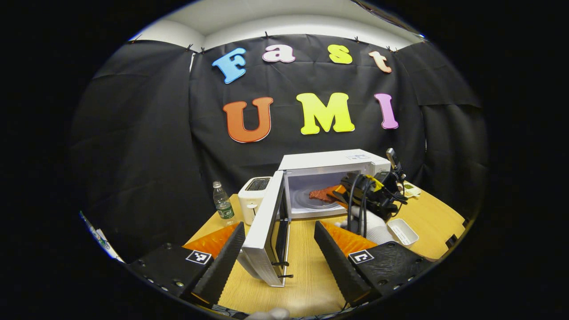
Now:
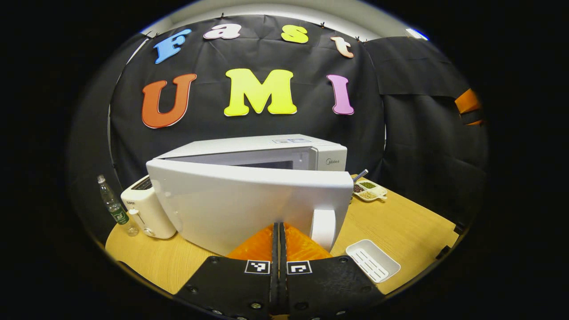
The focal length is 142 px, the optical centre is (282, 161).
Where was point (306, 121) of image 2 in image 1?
[362, 136]
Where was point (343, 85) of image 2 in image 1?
[388, 102]
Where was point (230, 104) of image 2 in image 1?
[304, 124]
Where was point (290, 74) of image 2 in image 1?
[346, 97]
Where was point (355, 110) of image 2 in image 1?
[399, 124]
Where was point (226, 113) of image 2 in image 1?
[302, 132]
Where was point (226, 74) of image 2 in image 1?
[297, 98]
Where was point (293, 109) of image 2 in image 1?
[352, 127]
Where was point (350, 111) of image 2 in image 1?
[395, 125]
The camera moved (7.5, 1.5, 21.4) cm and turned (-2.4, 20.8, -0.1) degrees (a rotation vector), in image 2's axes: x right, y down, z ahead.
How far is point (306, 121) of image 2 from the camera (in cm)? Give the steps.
Match in image 1: (362, 136)
Lens distortion: too large to triangulate
Depth ≈ 68.5 cm
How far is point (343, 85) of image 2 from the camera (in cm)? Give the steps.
Match in image 1: (388, 102)
Lens distortion: too large to triangulate
Depth ≈ 67.3 cm
